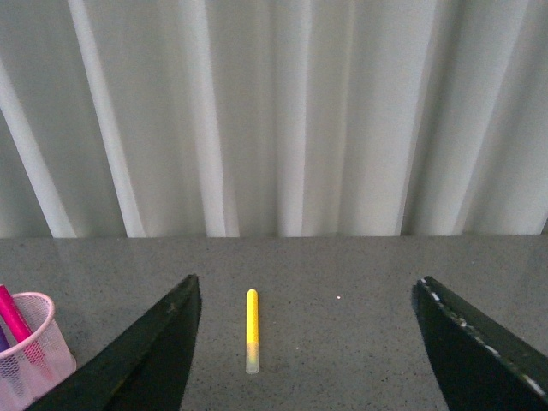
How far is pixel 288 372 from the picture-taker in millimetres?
398

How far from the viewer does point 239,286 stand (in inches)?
21.07

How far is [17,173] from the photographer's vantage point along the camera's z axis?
627 millimetres

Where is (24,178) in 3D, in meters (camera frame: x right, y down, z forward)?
(-0.467, -0.058, 0.631)

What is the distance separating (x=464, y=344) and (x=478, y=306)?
49.5cm

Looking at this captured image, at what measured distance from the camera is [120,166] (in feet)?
1.884

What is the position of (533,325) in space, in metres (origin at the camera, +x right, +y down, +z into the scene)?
(0.350, 0.157, 0.457)

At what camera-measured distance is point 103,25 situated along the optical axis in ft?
1.531

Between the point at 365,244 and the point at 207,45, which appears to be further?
the point at 365,244

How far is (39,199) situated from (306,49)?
0.536 meters

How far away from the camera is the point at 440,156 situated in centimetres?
62.2

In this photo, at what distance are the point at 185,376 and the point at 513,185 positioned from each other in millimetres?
731

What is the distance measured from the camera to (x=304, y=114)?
0.538 metres

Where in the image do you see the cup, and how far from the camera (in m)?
(29, 350), 0.331 m

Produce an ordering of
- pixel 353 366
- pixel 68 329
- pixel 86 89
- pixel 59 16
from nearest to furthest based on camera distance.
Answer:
pixel 353 366 → pixel 68 329 → pixel 59 16 → pixel 86 89

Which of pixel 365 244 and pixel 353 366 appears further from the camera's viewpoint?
pixel 365 244

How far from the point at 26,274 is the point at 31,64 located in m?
0.337

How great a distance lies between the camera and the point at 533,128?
0.579 metres
